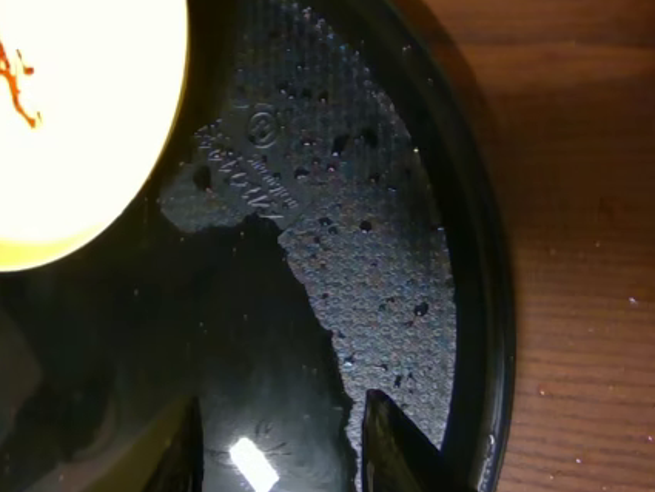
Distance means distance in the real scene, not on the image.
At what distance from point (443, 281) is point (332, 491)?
0.287 feet

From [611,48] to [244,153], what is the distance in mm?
131

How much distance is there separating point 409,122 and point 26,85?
0.164m

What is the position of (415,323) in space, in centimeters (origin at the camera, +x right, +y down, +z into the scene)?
(3.1, 2.7, 18.2)

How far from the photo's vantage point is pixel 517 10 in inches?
7.12

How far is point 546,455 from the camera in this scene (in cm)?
17.5

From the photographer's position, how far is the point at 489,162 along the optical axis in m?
0.181

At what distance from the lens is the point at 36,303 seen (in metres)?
0.211

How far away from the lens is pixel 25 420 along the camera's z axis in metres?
0.210

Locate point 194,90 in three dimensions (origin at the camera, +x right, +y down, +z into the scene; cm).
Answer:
(-5.4, -6.3, 19.9)

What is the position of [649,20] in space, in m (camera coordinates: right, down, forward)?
(0.104, -0.073, 0.173)

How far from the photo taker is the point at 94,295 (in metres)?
0.205

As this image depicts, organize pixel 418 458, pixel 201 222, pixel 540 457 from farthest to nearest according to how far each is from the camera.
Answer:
pixel 201 222, pixel 540 457, pixel 418 458

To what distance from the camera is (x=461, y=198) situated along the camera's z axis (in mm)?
179

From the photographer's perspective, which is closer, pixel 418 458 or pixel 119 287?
pixel 418 458

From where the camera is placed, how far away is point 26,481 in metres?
0.209

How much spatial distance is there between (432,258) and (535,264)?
0.111 ft

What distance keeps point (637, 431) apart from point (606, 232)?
0.065 m

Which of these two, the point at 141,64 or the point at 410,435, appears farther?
the point at 141,64

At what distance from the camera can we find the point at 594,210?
17.4cm

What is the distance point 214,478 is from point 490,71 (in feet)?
0.603

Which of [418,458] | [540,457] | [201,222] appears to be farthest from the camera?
[201,222]
